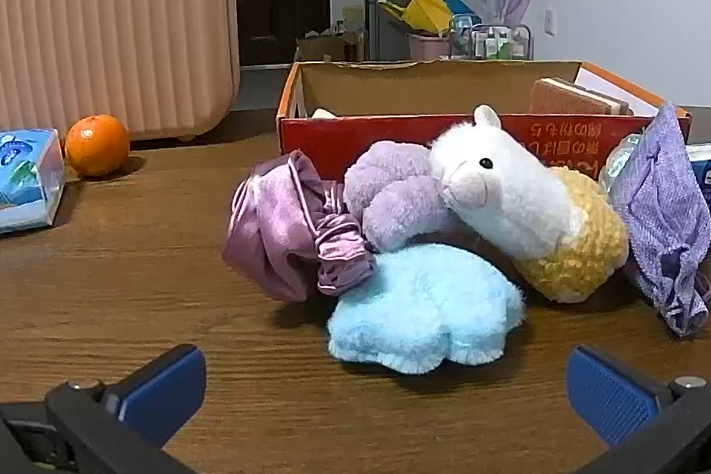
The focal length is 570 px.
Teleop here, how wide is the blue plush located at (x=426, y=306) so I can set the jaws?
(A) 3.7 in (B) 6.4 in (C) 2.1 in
(A) 3.7 in
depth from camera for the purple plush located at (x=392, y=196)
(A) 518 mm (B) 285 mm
(B) 285 mm
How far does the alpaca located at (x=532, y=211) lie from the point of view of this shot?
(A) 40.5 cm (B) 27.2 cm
(B) 27.2 cm
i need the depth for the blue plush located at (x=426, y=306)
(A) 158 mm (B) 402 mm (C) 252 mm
(C) 252 mm
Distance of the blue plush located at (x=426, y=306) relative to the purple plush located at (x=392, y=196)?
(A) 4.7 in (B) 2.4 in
(B) 2.4 in
